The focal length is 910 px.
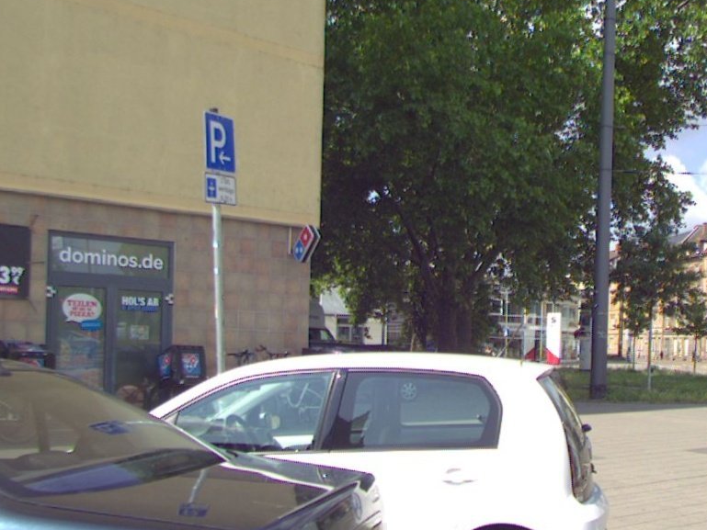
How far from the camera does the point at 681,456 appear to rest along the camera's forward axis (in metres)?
12.2

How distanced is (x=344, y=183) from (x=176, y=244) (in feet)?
46.8

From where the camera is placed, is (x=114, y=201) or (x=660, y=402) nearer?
(x=114, y=201)

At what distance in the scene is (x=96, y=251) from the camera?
13885 millimetres

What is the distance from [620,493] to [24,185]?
8978 millimetres

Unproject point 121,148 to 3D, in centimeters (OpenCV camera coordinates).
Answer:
(-343, -164, 1403)

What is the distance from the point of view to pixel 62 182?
1348cm

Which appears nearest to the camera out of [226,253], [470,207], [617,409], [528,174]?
[226,253]

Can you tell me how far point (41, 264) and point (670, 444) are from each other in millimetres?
9636

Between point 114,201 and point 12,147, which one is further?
point 114,201

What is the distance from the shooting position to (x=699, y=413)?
18.6 metres

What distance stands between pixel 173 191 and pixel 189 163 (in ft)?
1.74

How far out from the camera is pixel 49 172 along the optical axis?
13386 mm

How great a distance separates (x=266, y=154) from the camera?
613 inches

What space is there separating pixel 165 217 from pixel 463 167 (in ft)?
39.0

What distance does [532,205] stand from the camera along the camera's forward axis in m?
26.7

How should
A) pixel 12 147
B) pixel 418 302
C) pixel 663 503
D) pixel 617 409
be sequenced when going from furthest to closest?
pixel 418 302 → pixel 617 409 → pixel 12 147 → pixel 663 503

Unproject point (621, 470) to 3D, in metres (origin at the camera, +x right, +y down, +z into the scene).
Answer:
(3.32, 2.45, 10.98)

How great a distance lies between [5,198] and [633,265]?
17976 mm

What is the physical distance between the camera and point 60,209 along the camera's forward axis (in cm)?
1354

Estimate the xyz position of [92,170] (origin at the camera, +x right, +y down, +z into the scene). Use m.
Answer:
(-3.80, -1.31, 13.76)

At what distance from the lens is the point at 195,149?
582 inches

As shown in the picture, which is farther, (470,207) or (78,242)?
(470,207)
